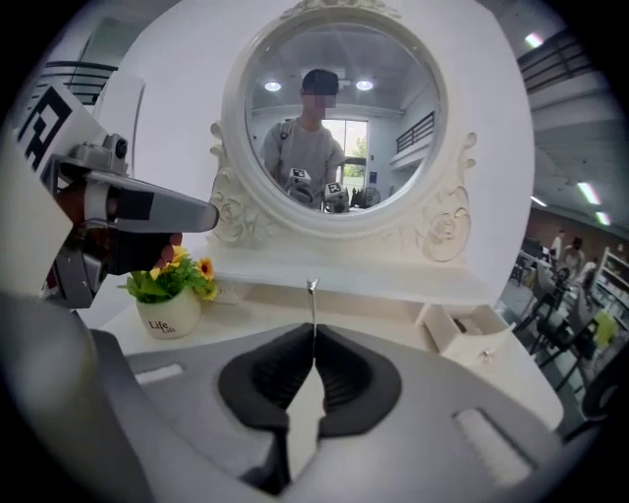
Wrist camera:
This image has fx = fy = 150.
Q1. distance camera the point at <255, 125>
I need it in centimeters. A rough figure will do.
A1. 29cm

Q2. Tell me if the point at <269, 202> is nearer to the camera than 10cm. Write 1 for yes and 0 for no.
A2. 0

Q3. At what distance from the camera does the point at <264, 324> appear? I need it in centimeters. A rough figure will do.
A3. 26cm

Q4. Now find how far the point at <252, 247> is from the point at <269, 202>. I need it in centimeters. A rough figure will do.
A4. 13cm

